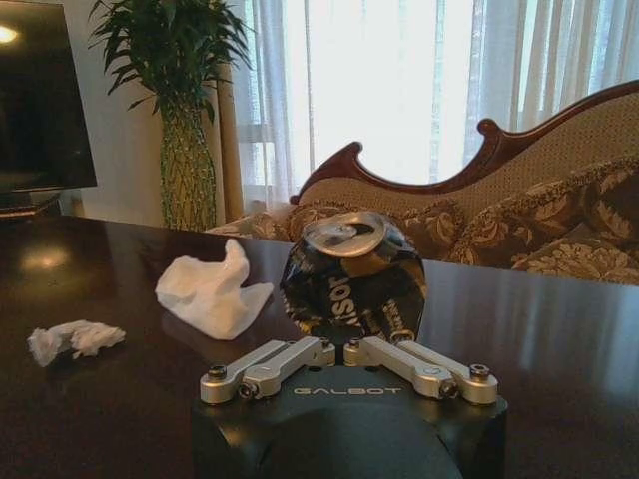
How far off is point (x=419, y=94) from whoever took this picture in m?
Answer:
2.08
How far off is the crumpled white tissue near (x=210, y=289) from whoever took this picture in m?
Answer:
0.30
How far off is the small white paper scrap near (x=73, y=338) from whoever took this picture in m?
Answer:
0.28
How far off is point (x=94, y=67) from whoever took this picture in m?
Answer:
2.32
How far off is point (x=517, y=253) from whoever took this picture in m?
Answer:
1.21
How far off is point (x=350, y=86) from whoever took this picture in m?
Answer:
2.25
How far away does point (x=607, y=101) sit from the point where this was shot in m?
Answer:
1.26
